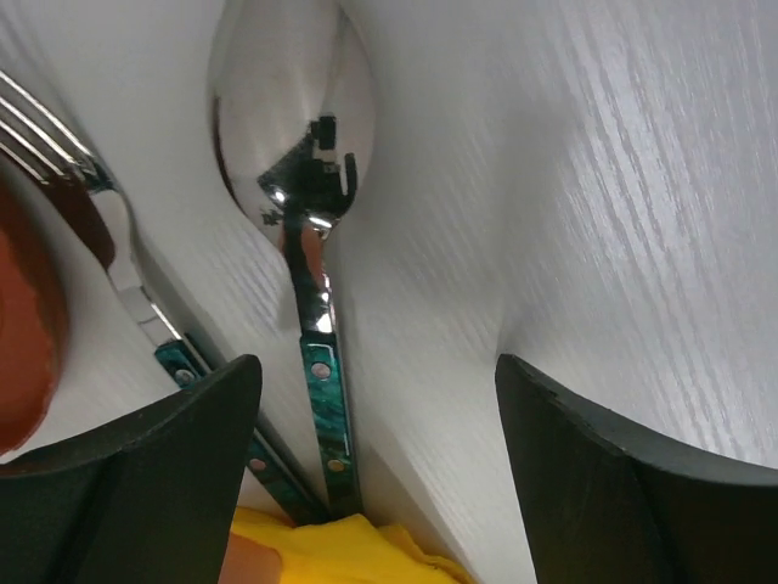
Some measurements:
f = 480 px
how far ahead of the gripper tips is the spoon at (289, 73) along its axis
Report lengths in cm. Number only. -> 3.6
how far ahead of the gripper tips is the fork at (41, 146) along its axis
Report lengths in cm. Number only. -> 3.9
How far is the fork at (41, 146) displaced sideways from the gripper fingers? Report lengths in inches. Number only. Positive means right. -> -3.7
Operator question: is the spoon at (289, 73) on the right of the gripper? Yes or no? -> No.
